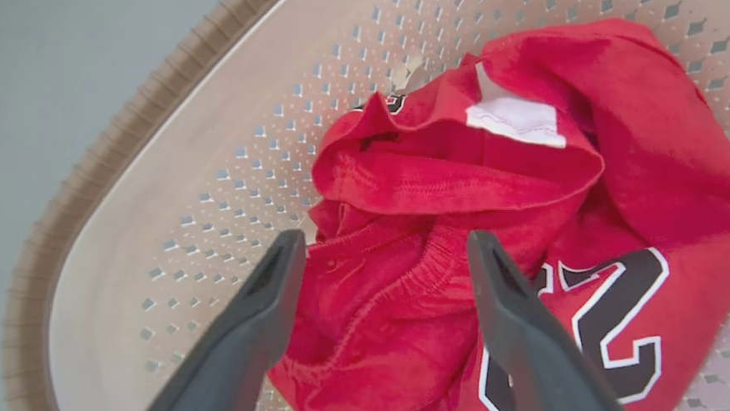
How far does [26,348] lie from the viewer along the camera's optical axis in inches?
4.39

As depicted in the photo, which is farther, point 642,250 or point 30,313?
point 642,250

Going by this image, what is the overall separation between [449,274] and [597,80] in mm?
110

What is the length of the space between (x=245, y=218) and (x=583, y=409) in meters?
0.153

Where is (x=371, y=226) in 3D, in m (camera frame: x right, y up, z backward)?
(0.003, -0.010, -0.203)

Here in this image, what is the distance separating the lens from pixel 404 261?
20.7cm

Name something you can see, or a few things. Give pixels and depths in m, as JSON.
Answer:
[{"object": "plain red garment", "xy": [406, 300], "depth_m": 0.200}]

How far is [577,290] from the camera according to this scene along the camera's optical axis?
0.177 m

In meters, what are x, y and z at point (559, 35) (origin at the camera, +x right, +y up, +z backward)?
(0.086, 0.076, -0.178)

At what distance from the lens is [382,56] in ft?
0.644

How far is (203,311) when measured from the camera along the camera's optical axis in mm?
176

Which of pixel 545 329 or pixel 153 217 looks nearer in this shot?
pixel 545 329

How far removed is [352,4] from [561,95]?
10.4 cm

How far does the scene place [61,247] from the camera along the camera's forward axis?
0.119 m

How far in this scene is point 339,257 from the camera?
20.9cm

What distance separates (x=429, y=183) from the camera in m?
0.188

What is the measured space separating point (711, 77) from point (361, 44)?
0.526 feet

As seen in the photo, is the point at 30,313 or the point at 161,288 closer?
the point at 30,313
